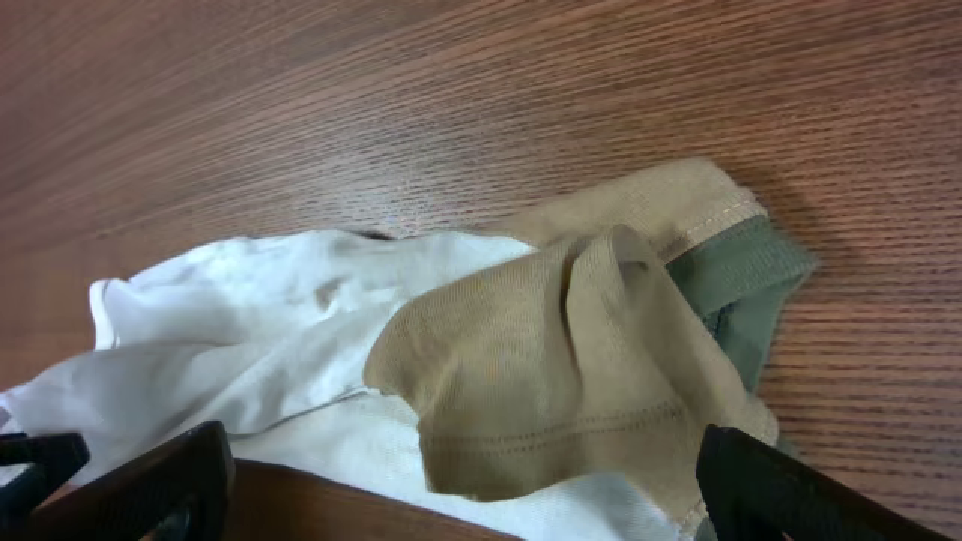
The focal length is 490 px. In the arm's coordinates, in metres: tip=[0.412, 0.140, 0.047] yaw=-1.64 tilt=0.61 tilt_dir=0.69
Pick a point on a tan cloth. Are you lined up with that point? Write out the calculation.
Tan cloth: pixel (556, 365)
Where the gripper would land, going straight down: (536, 402)
Error right in the picture ≈ 0.005 m
Error up in the picture ≈ 0.010 m
Picture right, in the arm's axes = (cos(yaw), sin(yaw)) = (cos(-1.64), sin(-1.64)) = (-0.069, -0.998)
Picture up, in the arm's axes = (-sin(yaw), cos(yaw)) = (0.998, -0.069)
Move = error right × picture right + error up × picture up = 0.005 × (-0.069, -0.998) + 0.010 × (0.998, -0.069) = (0.010, -0.006) m
Goal = tip + move = (0.412, 0.140) + (0.010, -0.006) = (0.422, 0.134) m
Length of the move = √(0.010² + (-0.006)²) = 0.012 m
Lined up (within 0.02 m)? 0.012 < 0.02, so yes
